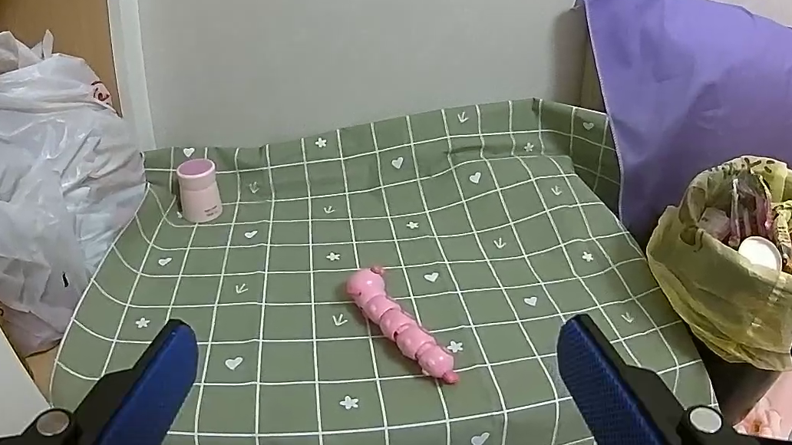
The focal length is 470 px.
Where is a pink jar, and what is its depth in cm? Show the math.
Pixel: (194, 175)
Opposite edges: (193, 158), (204, 221)
Apparent size = √((204 - 193)² + (221 - 158)²) = 64 px
Actual size ≈ 7.9 cm
Depth = focal length · actual size / apparent size = 470 · 7.9 / 64 = 58.0 cm
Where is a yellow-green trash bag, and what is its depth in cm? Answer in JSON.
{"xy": [748, 313], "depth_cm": 31.2}
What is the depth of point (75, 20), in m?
0.442
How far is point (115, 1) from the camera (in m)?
0.455
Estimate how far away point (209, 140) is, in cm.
61.4
